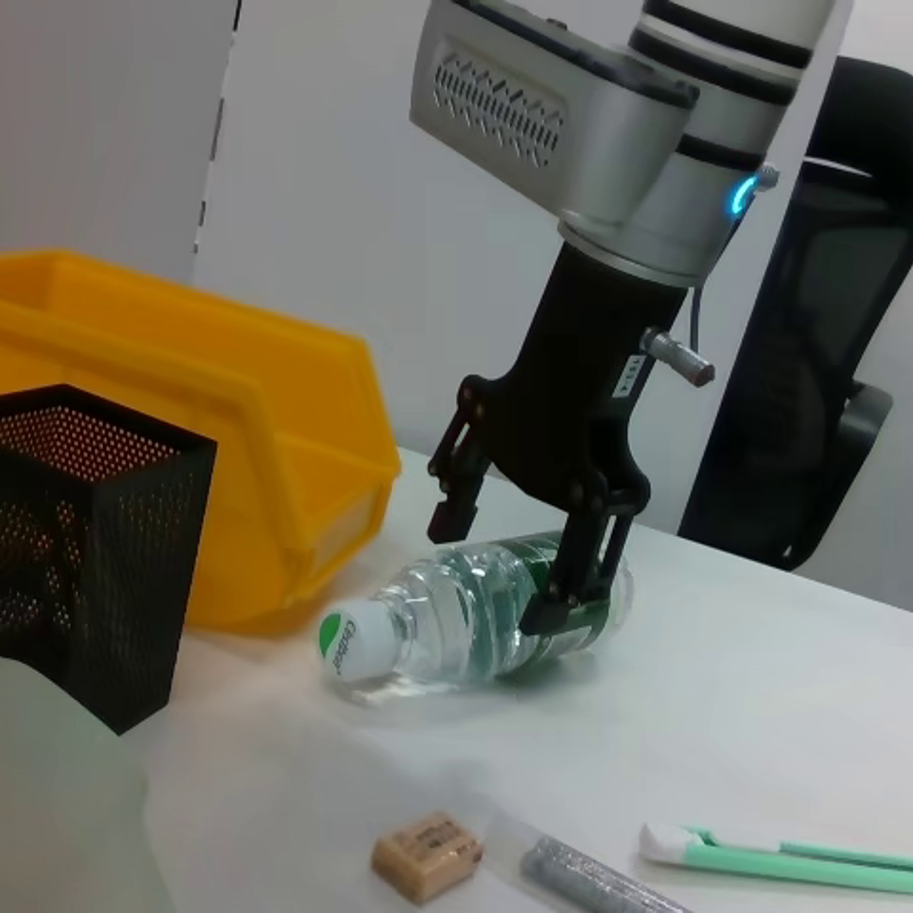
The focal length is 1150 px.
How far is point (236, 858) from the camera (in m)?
0.372
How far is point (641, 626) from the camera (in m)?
0.627
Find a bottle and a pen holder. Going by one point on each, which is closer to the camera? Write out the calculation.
Bottle: pixel (440, 626), depth ≈ 46.6 cm
Pen holder: pixel (59, 499), depth ≈ 35.6 cm
Compare the depths: 35.6 < 46.6
Answer: pen holder
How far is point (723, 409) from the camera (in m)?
2.181
